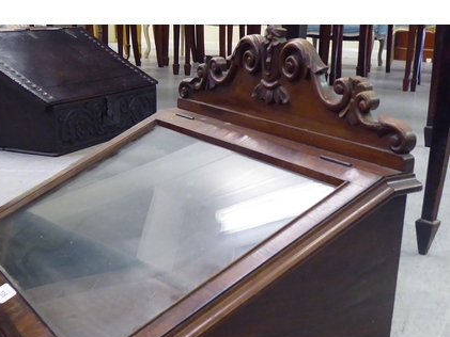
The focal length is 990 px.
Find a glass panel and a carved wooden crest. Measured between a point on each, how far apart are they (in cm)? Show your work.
Glass panel: at (140, 233), depth ≈ 144.4 cm
Carved wooden crest: at (296, 99), depth ≈ 145.7 cm
Offset in the image plane ≈ 30.1 cm
Depth offset = 145.7 − 144.4 = 1.3 cm
Distance = √(offset in the image plane² + depth offset²) = √(30.1² + 1.3²) = 30.1 cm
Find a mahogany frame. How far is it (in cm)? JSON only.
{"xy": [218, 308], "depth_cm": 124.5}
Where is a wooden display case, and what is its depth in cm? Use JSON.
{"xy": [200, 262], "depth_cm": 132.9}
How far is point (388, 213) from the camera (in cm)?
132.4
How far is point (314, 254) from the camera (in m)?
1.279
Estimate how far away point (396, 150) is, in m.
1.313
